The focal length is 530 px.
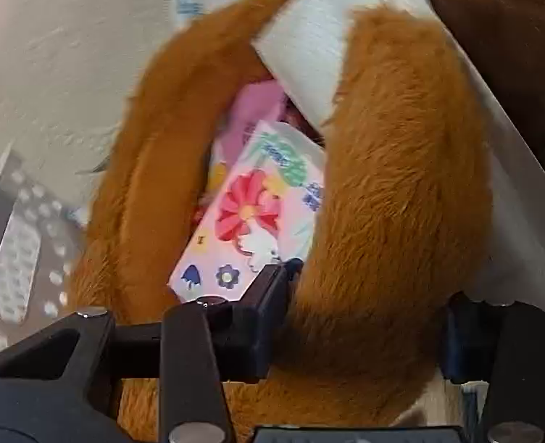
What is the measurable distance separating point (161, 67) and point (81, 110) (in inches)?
9.52

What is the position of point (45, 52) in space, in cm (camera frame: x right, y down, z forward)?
(-18.3, -12.6, 38.3)

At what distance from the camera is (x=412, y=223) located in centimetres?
9.5

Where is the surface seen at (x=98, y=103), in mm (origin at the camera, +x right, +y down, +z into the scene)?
(-139, -89, 403)

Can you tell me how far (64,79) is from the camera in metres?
0.393

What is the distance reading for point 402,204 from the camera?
0.312 ft

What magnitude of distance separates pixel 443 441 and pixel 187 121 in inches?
6.07

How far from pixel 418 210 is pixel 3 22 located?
0.398 metres

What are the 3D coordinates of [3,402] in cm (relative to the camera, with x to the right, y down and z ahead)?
(-3.5, 2.4, 6.1)

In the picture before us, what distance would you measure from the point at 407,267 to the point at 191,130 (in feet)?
0.372

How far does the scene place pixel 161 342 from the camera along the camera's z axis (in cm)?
8.4

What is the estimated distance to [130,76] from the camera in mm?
394

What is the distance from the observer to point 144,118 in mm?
190

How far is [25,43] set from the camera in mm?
379

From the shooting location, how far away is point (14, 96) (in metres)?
0.397

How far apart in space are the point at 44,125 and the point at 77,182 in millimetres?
55

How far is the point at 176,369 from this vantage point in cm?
7.5
